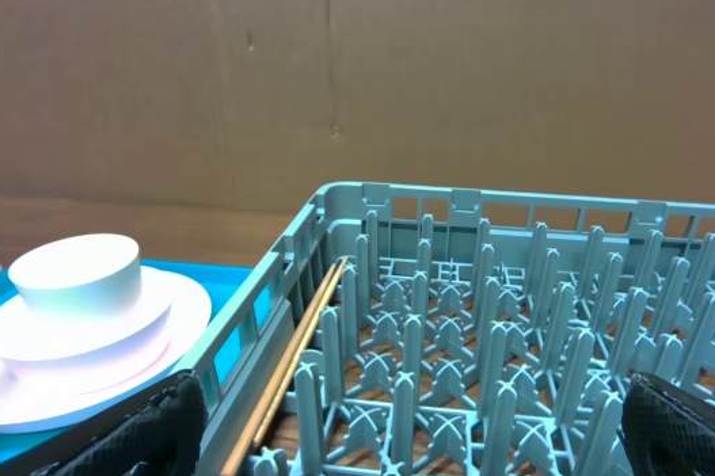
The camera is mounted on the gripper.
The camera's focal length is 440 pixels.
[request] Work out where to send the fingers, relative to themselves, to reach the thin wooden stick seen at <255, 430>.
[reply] Left 9.7 cm, then down 15.1 cm, then forward 12.2 cm.
